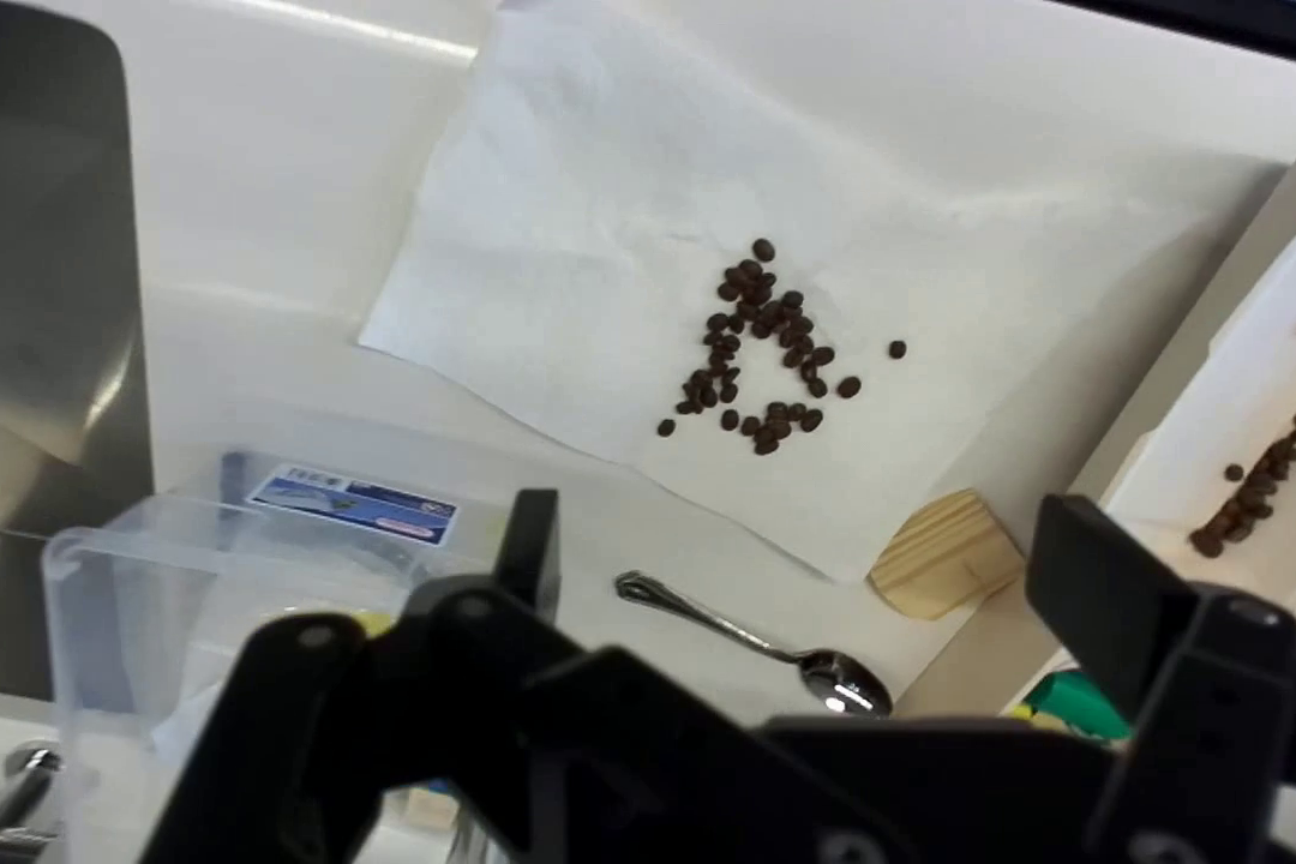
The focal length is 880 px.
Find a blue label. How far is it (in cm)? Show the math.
Position in the image: (354, 501)
Opposite edges: (260, 481), (450, 525)
Size in the image = sqrt((450 - 260)**2 + (525 - 481)**2) = 195 px
Physical size ~ 9.1 cm
Distance from the camera = focal length * physical size / size in the image = 880 * 9.1 / 195 = 41.1 cm
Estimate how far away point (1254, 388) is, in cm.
39.8
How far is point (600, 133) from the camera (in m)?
0.355
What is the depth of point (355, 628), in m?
0.111
